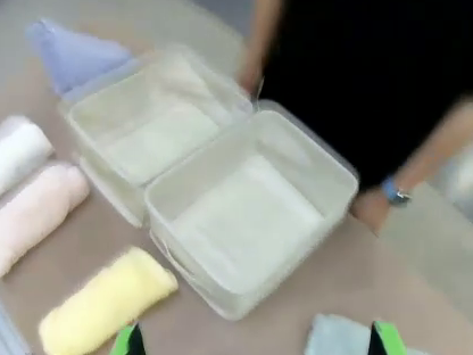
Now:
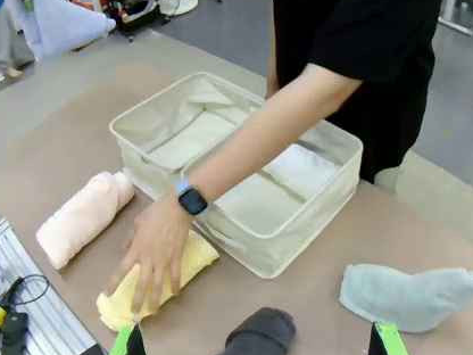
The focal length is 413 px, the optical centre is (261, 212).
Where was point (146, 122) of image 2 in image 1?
[110, 109]
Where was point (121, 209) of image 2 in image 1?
[73, 211]
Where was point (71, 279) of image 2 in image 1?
[13, 286]
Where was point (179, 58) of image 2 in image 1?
[156, 4]
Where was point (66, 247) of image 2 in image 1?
[9, 252]
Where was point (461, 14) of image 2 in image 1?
hidden
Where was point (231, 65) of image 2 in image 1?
[210, 20]
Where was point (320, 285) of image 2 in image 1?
[285, 332]
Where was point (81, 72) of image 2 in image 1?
[51, 5]
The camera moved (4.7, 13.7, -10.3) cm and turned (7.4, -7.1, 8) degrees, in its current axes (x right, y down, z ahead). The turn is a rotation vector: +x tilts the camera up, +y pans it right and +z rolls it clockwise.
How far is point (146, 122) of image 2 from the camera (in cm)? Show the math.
Same point in image 1: (110, 109)
Lens distortion: too large to triangulate
Depth by eye: about 88.0 cm
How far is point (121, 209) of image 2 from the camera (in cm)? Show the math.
Same point in image 1: (73, 211)
Lens distortion: too large to triangulate
Depth by eye: about 83.7 cm
